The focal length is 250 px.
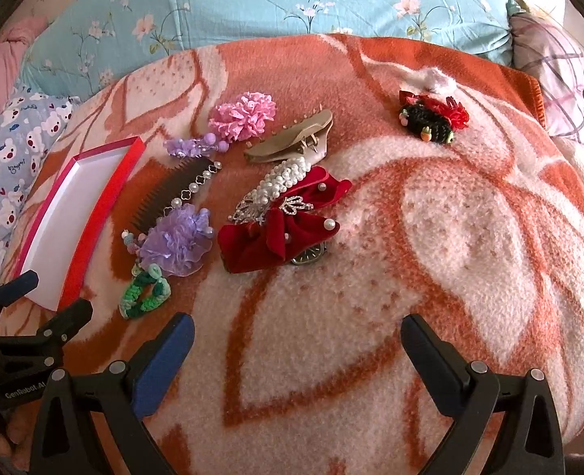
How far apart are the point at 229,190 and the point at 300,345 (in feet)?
0.590

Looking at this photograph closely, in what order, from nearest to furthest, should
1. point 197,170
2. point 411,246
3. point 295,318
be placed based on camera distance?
1. point 295,318
2. point 411,246
3. point 197,170

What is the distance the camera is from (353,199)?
0.218m

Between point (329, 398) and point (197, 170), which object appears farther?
point (197, 170)

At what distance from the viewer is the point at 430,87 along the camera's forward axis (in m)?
0.293

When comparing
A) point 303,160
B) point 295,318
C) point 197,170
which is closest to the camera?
point 295,318

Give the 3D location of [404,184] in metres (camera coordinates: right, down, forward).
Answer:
(0.108, -0.051, 0.217)

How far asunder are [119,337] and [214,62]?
1.582 ft

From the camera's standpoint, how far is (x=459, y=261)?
0.170 meters

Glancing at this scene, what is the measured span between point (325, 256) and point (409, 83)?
33.1 centimetres

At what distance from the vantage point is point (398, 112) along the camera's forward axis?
27.3 cm

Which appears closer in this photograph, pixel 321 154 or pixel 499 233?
pixel 499 233

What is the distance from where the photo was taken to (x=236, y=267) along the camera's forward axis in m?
0.169

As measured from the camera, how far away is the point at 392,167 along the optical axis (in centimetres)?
22.9

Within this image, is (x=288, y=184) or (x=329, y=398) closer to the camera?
(x=329, y=398)

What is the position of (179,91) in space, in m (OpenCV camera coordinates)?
(-0.223, -0.288, 0.393)

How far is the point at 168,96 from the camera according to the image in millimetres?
392

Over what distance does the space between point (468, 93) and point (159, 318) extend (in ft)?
1.784

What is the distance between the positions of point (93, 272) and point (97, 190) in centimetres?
15.3

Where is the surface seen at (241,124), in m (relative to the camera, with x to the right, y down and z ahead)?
(-0.063, -0.140, 0.280)

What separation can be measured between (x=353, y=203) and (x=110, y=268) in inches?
11.03

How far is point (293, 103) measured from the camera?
0.318 metres

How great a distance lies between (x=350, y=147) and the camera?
25.2cm
